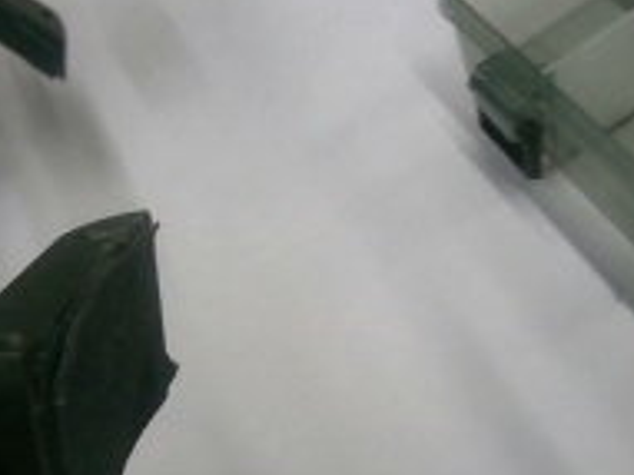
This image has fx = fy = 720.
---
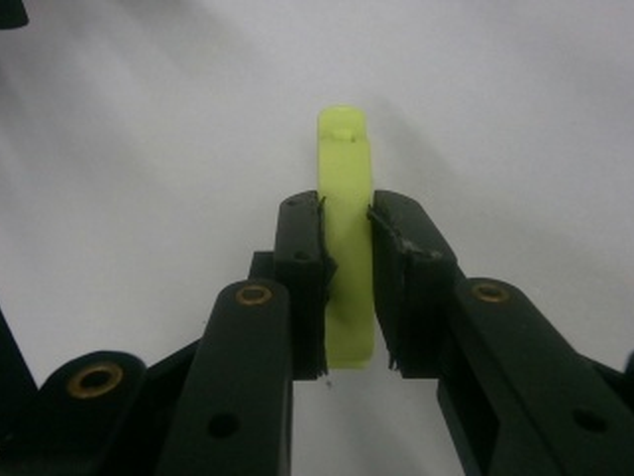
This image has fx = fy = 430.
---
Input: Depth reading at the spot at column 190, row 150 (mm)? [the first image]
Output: 270 mm from the camera.
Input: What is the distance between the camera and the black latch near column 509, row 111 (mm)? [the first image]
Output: It's 192 mm away.
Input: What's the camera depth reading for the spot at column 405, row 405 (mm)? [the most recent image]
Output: 117 mm, roughly.
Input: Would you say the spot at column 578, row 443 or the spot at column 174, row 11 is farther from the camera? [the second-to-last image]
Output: Looks like the spot at column 174, row 11.
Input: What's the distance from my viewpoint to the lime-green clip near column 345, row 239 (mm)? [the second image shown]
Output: About 94 mm from the camera.
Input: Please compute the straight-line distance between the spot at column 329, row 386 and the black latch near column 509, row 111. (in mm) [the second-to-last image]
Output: It comes to 90 mm.
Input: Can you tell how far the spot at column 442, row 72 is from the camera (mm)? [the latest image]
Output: The spot at column 442, row 72 sits about 135 mm away.
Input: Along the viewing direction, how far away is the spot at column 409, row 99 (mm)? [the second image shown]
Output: It's 137 mm away.
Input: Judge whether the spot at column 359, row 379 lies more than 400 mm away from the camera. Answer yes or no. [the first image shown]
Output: No
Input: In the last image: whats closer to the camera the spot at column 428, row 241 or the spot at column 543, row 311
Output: The spot at column 428, row 241 is the nearer one.
